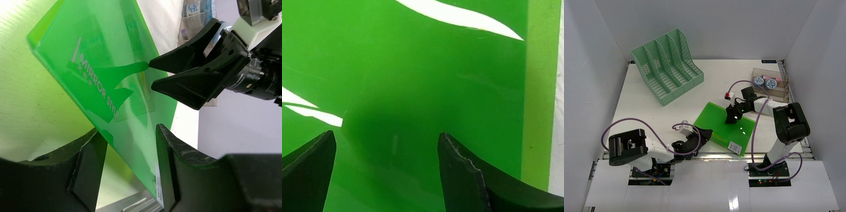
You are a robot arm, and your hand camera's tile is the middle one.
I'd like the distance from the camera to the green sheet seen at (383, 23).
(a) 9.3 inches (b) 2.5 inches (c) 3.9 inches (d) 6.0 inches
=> d
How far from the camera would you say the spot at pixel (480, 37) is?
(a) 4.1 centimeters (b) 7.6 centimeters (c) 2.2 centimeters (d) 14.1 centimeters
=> d
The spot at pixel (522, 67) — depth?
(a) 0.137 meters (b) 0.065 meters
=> a
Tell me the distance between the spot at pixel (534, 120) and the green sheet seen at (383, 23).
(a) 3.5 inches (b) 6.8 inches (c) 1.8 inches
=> a
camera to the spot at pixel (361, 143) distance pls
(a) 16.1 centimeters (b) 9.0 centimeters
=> a
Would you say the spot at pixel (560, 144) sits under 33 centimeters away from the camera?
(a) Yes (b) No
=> a
